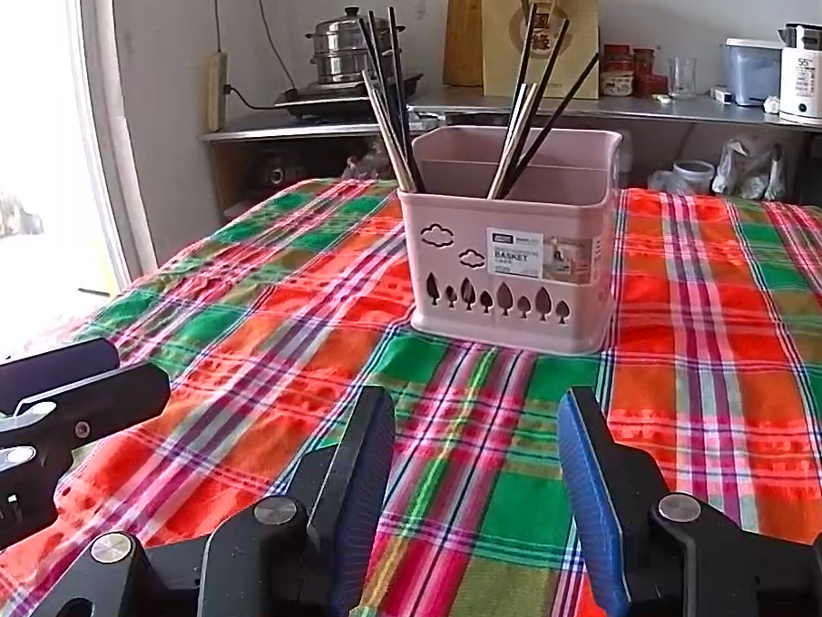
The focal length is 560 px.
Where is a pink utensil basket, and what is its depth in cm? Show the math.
Location: (513, 259)
Edges: (406, 234), (613, 243)
Apparent size = sqrt((613 - 406)**2 + (243 - 234)**2) = 207 px
Actual size ~ 14.5 cm
Depth = focal length * actual size / apparent size = 560 * 14.5 / 207 = 39.2 cm
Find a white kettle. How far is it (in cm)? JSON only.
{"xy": [812, 86], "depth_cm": 107.2}
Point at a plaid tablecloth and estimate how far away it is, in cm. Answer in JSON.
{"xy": [794, 381], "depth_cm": 32.1}
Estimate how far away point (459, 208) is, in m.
0.372
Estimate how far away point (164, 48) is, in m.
1.287
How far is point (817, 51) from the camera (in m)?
1.039
